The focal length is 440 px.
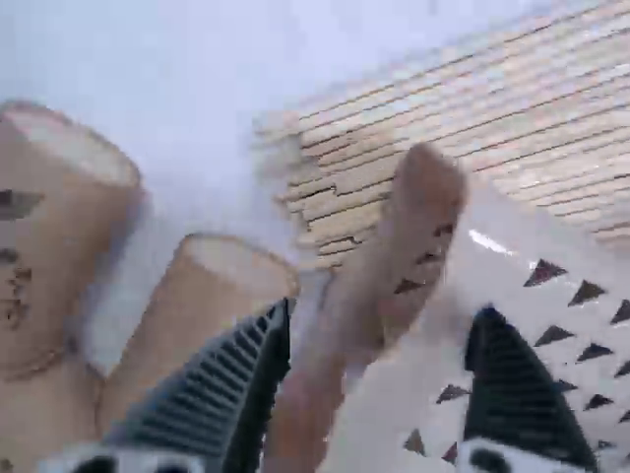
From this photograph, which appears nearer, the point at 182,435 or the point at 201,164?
the point at 182,435

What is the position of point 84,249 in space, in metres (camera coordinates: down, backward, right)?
(0.004, -0.171, -0.088)

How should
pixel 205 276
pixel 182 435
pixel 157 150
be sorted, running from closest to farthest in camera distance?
pixel 182 435 < pixel 205 276 < pixel 157 150

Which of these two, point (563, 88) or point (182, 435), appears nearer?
point (182, 435)

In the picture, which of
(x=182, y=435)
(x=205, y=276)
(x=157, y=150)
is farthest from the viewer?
(x=157, y=150)

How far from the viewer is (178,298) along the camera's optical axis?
0.551 ft

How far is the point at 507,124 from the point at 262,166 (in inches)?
4.19

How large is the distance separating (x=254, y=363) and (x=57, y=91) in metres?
0.158

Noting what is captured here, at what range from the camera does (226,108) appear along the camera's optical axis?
0.190m

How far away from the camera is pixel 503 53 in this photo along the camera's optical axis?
0.181 metres

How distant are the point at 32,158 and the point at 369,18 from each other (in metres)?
0.134

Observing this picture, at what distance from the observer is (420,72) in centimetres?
18.3

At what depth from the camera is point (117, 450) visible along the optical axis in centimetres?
7.5

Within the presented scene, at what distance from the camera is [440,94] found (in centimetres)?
18.6

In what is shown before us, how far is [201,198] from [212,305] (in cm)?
5.9

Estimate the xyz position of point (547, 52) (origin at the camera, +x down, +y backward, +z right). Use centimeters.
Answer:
(-7.5, -18.0, 9.4)

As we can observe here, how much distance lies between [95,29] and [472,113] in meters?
0.159

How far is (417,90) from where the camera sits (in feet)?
0.608

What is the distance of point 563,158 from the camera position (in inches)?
7.65

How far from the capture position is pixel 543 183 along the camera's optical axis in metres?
0.198

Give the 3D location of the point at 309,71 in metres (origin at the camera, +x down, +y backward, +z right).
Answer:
(-0.069, -0.185, -0.002)

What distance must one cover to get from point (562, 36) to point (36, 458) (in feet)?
0.898

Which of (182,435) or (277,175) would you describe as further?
(277,175)
